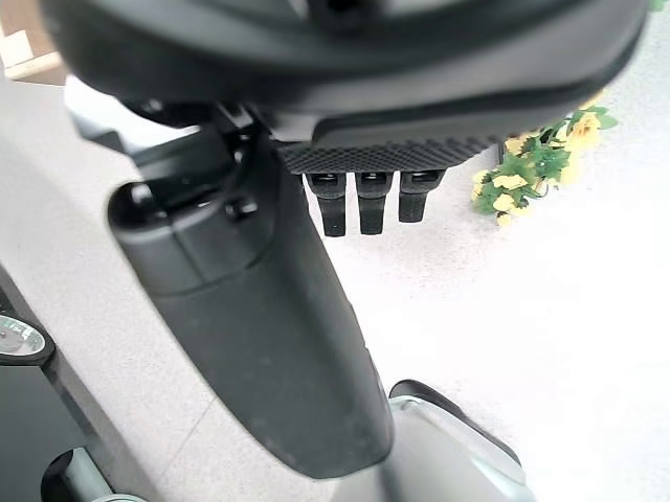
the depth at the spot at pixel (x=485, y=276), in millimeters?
465mm
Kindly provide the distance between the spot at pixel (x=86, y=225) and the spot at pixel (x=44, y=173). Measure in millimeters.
273mm
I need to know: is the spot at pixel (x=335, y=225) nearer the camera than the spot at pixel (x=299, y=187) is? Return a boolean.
false
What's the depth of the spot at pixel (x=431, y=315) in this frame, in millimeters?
474mm
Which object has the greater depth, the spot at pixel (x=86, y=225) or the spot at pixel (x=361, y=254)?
the spot at pixel (x=86, y=225)
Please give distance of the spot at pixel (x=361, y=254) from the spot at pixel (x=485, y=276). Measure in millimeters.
191mm
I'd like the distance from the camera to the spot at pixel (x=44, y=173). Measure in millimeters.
840mm
